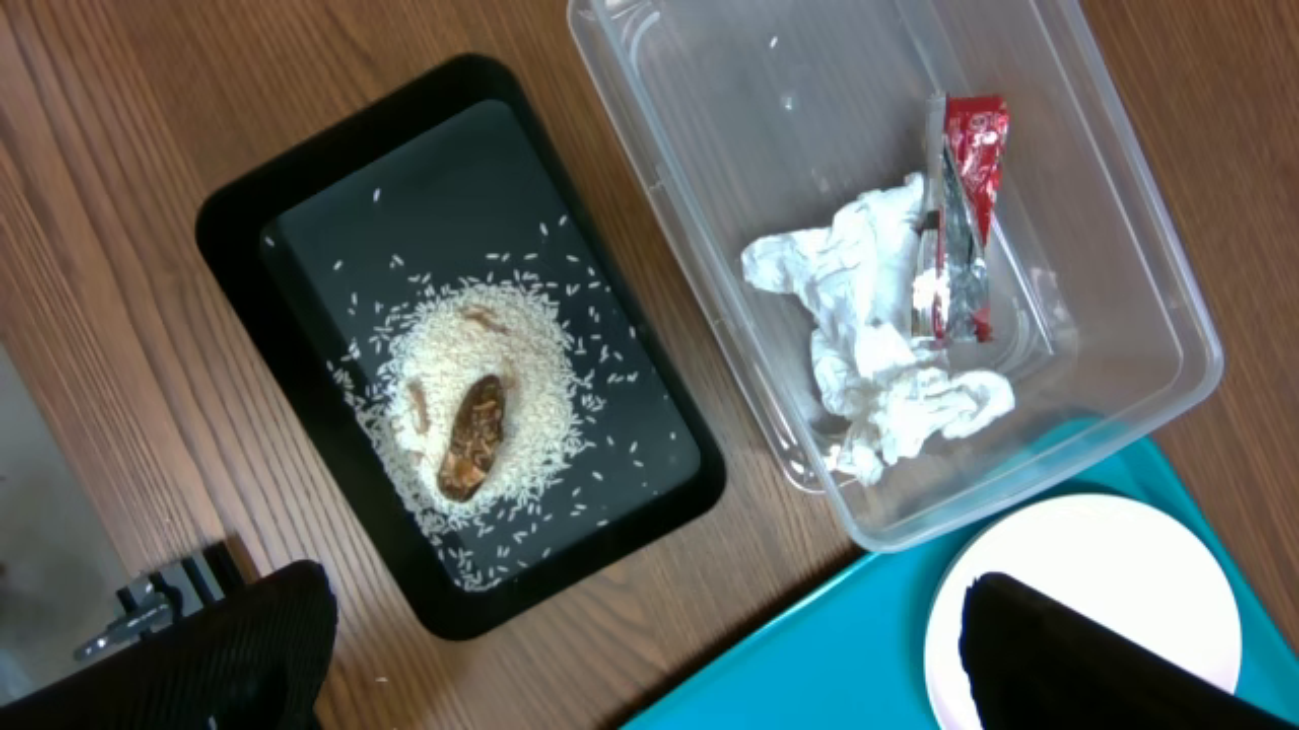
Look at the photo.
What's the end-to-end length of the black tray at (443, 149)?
About 28.2 centimeters
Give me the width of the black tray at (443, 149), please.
About 19.0 centimeters
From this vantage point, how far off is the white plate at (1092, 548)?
About 39.3 centimeters
